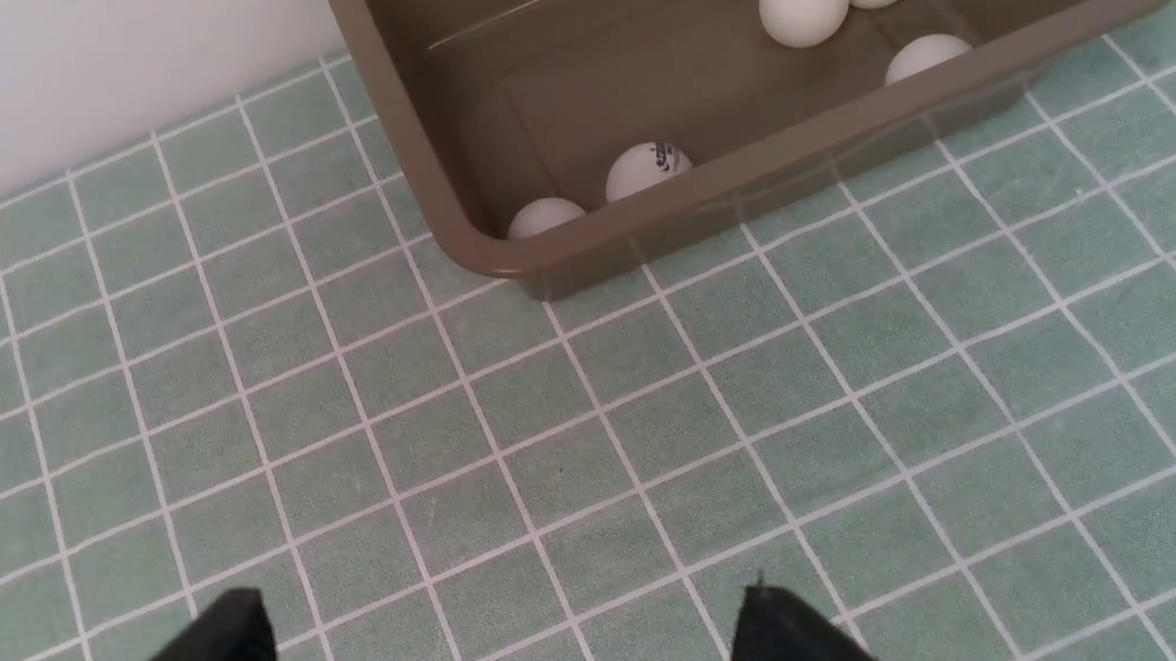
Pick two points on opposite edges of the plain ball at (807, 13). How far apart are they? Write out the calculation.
Actual span ~ 3.9 cm
Opposite edges: (759, 13), (846, 13)
Span in pixels = 846 - 759 = 87 px
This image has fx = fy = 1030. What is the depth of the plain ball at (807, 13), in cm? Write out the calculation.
Distance from the camera = focal length * actual span / span in pixels = 1030 * 3.9 / 87 = 46.2 cm
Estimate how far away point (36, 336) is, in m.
0.503
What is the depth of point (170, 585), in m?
0.441
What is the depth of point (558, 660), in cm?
40.5
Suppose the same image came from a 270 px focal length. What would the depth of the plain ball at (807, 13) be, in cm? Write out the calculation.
Distance from the camera = focal length * actual span / span in pixels = 270 * 3.9 / 87 = 12.1 cm
